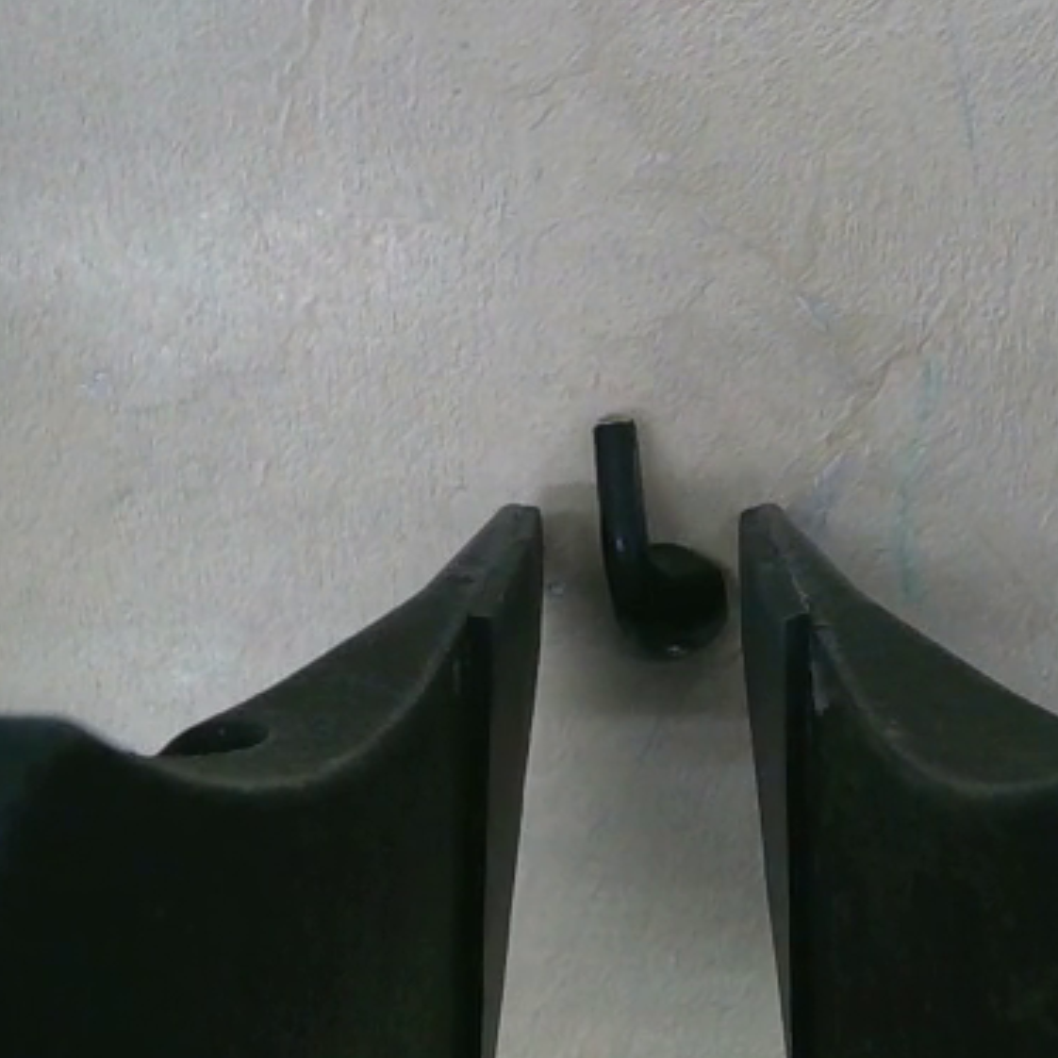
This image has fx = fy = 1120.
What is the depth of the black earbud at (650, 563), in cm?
15.6
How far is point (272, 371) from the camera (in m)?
0.15
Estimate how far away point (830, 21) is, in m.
0.14
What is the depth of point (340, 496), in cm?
15.7
